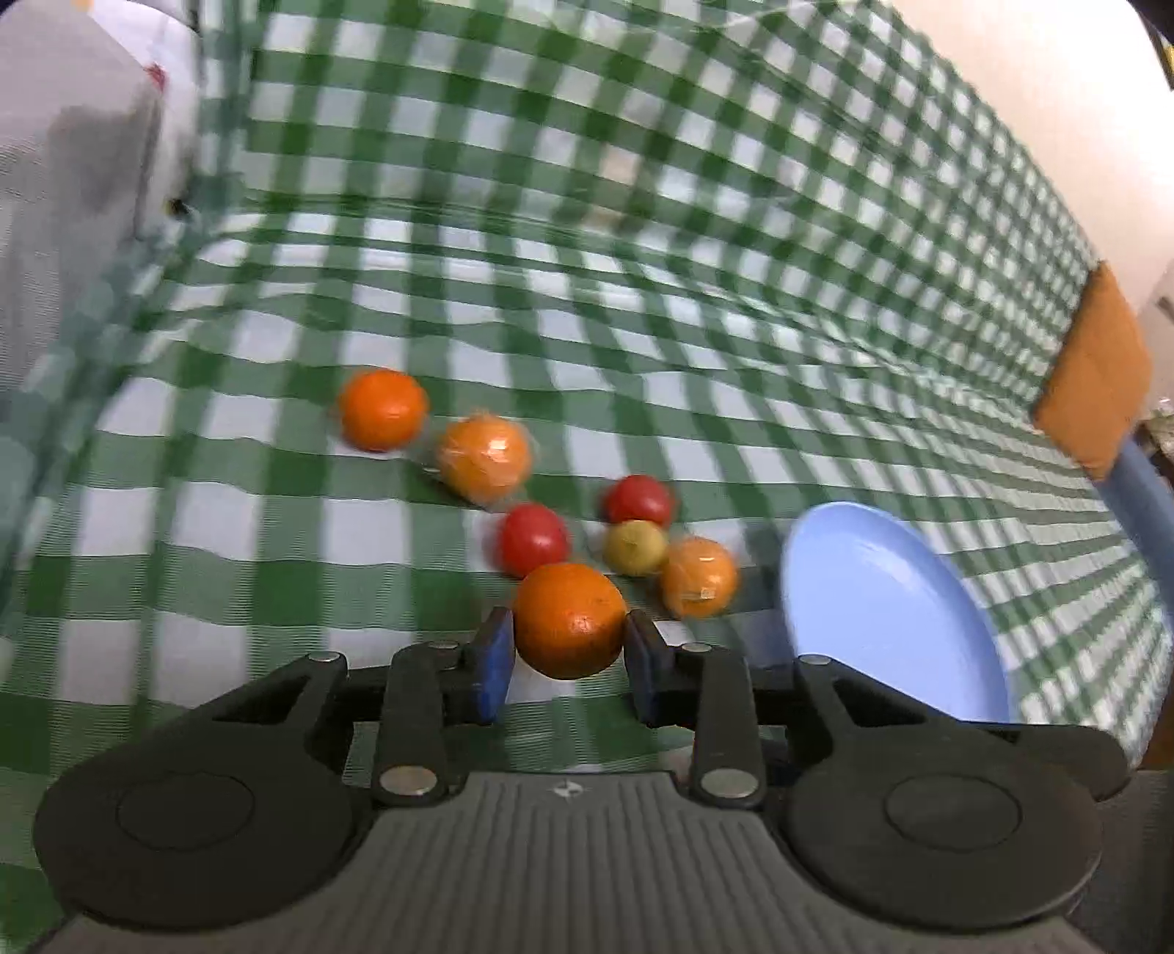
2 inches of clearance, enough for the yellow fruit at pixel column 637, row 544?
Answer: Yes
How distant is the yellow fruit at pixel column 637, row 544 from the light blue plate at pixel column 870, row 597, in inches?
Answer: 6.5
Compare the light blue plate at pixel column 870, row 597 with the green checked cloth at pixel column 743, row 253: which one is closer to the camera?
Answer: light blue plate
Can you estimate how far the green checked cloth at pixel column 743, row 253 is from the small orange fruit at pixel column 569, row 610, in inches?
Answer: 19.6
